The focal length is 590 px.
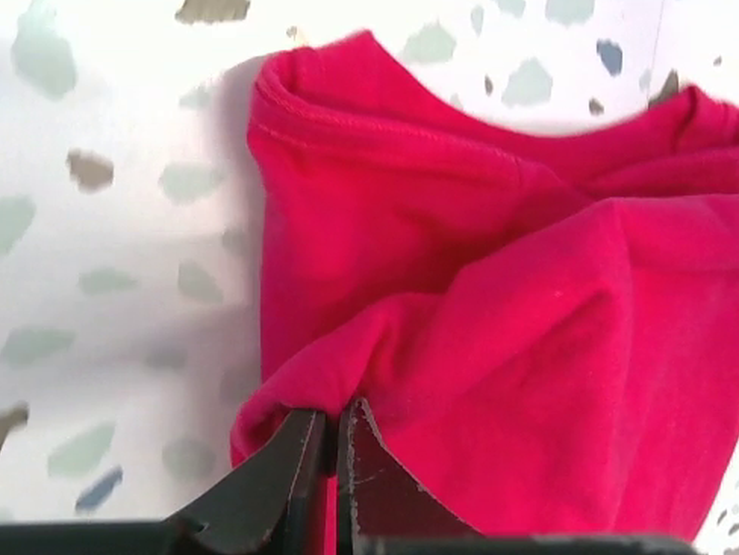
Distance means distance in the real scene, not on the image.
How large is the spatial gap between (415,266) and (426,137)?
3.9cm

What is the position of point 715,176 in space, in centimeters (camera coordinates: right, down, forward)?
(13.3, -3.9, 22.9)

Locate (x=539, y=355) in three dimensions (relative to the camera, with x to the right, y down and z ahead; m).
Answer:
(0.048, 0.022, 0.165)

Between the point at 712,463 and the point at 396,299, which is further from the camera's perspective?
the point at 712,463

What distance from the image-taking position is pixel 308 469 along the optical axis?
0.094 m

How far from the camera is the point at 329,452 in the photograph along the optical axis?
111mm

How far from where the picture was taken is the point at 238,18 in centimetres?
15.5

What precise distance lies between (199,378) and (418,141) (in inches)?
3.76

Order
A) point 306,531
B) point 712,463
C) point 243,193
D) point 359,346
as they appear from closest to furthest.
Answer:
point 306,531, point 359,346, point 243,193, point 712,463

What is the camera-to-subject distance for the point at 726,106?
0.238m

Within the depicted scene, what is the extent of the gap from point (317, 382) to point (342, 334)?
1.5cm

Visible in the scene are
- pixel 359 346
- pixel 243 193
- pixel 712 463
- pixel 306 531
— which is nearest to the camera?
pixel 306 531

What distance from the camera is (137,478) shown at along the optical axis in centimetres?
17.5

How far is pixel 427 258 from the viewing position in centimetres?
18.6

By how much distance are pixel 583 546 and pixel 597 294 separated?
0.133 metres

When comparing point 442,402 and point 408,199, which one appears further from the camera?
point 408,199

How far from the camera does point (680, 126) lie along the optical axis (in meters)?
0.235

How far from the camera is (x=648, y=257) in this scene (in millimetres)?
178

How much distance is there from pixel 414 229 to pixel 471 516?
0.094m

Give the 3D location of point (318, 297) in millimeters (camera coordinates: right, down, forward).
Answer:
(-14, 6, 168)

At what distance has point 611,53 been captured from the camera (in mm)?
216

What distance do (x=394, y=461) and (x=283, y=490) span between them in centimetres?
2.1

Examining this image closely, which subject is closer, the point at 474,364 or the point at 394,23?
the point at 474,364
